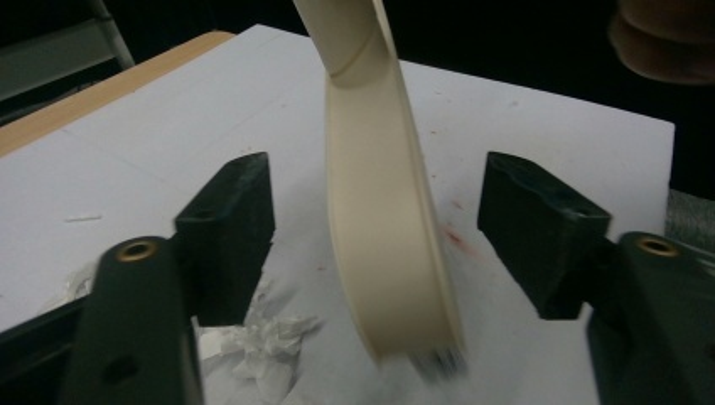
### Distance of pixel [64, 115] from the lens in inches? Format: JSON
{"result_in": 15.8}

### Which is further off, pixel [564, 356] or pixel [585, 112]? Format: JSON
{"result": "pixel [585, 112]"}

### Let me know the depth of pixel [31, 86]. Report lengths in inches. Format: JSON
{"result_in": 52.4}

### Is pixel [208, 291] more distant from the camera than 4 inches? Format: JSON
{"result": false}

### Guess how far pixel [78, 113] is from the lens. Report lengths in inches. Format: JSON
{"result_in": 15.8}

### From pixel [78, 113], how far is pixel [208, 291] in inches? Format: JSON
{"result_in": 17.3}

